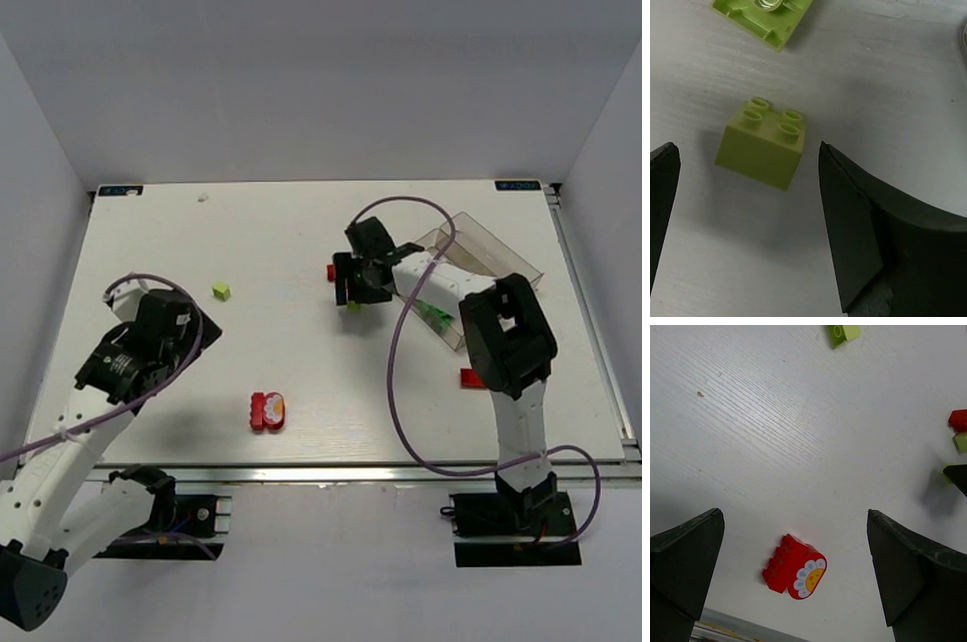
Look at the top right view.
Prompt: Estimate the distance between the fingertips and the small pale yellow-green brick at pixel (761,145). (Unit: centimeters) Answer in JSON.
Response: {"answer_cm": 1.9}

